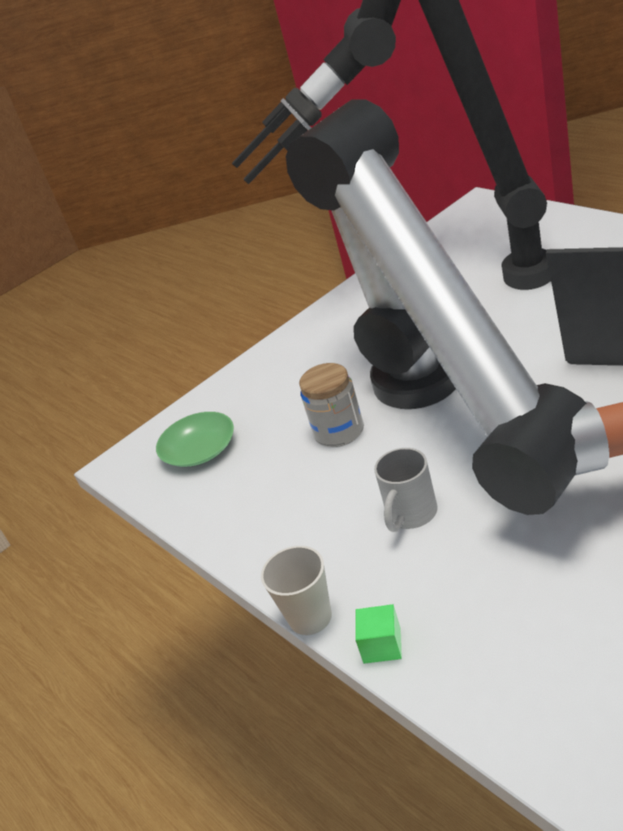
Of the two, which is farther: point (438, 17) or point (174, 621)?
point (174, 621)

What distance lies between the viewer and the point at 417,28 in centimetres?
215.4

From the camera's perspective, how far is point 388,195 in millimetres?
1153

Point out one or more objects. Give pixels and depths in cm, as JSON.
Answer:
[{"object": "mug", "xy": [407, 496], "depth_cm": 114.7}, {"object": "cube", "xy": [378, 634], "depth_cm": 100.7}]

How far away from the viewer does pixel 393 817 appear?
1.614m

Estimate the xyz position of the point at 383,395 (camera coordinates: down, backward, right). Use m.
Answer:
(-0.030, -1.381, 0.107)

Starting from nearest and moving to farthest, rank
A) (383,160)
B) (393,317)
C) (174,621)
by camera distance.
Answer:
(383,160), (393,317), (174,621)

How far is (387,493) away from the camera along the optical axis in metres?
1.156

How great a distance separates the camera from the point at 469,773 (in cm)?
92.9

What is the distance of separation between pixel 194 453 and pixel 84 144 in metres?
2.593

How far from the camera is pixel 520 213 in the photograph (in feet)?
4.804

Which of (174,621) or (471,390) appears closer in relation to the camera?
(471,390)

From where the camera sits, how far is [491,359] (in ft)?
3.497

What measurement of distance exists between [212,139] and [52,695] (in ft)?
7.764

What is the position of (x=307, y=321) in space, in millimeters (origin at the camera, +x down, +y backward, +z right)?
(-166, -1643, -6)

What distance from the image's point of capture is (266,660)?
6.412 feet

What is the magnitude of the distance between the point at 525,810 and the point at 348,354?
82.1 cm

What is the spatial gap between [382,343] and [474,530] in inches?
12.49
